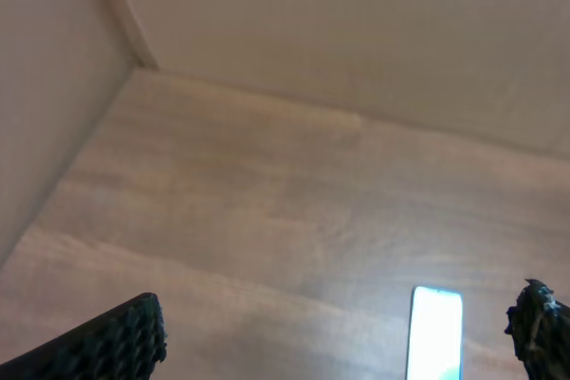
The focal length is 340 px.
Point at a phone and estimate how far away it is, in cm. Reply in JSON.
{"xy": [435, 339], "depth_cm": 51.0}
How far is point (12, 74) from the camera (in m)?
0.485
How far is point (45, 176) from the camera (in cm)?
59.0
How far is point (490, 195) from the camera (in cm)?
62.7
